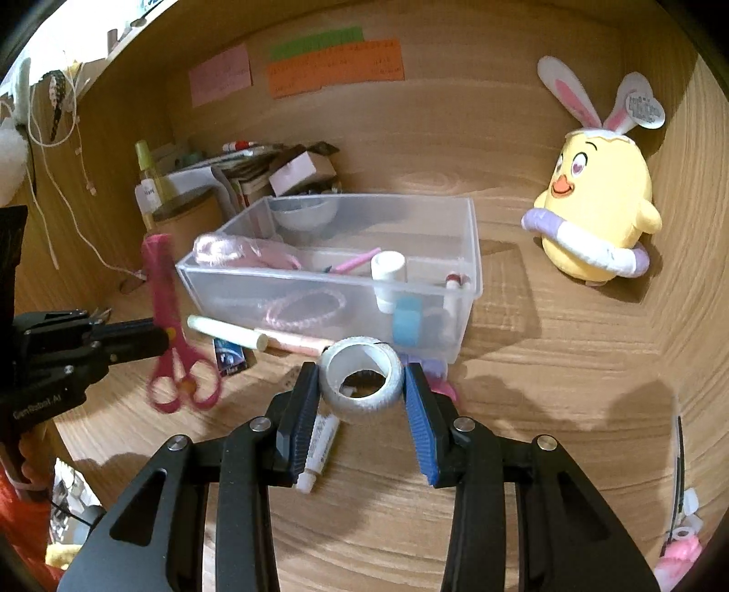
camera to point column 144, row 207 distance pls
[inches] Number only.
13
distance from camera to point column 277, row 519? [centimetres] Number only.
13
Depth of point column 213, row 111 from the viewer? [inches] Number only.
14
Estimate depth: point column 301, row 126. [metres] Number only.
0.36
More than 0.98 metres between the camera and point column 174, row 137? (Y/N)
N
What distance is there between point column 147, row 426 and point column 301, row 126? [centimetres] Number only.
43
